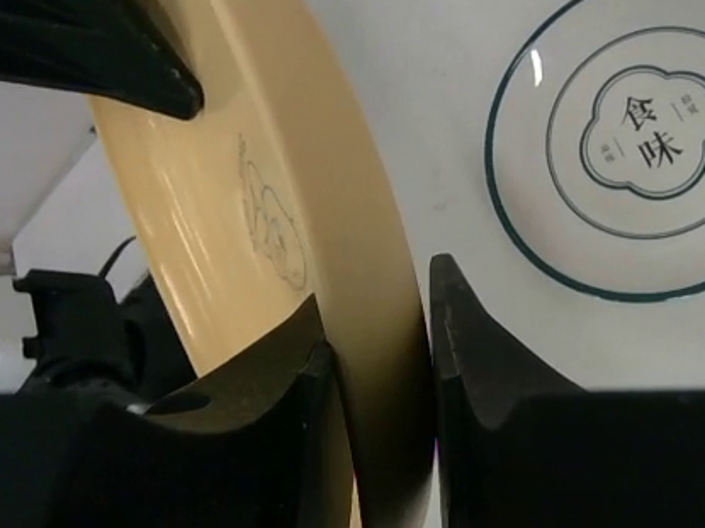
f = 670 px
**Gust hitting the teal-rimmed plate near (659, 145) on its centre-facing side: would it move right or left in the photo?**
right

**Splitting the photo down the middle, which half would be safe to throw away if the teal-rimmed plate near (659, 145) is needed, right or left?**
left

